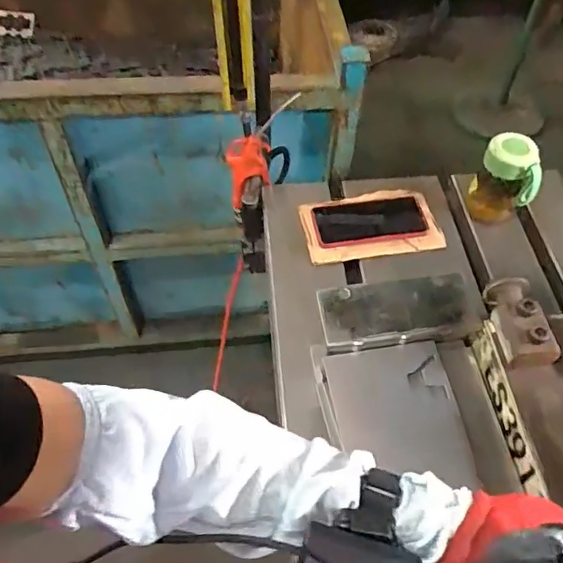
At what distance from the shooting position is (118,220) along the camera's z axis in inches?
52.01

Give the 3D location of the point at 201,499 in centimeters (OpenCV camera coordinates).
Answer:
(-5.2, 14.1, 35.5)

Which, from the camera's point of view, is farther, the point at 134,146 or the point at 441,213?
the point at 134,146

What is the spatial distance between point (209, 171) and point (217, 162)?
3.6 centimetres

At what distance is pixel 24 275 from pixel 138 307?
324 millimetres

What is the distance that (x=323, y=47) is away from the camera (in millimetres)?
1251

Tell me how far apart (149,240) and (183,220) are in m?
0.101

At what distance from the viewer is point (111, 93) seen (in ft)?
3.286

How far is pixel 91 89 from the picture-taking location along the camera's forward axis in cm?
99.4

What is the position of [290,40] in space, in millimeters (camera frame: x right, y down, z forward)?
(21, -557, 1267)

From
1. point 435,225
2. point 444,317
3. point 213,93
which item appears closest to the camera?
point 444,317

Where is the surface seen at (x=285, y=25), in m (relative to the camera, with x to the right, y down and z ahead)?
(0.008, -0.576, 1.233)

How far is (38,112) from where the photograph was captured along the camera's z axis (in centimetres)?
102.8

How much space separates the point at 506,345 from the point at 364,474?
246 mm

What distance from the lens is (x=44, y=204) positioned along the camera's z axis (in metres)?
1.260

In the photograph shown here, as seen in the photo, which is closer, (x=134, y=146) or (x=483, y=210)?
(x=483, y=210)

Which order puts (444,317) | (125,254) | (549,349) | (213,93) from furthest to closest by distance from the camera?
1. (125,254)
2. (213,93)
3. (444,317)
4. (549,349)

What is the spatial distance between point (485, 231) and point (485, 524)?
0.599 m

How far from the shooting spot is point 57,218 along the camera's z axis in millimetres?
1294

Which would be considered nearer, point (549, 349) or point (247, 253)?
point (549, 349)

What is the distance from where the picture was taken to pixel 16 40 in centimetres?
190.8

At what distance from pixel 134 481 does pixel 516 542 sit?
237 millimetres

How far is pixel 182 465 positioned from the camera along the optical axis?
0.359 metres
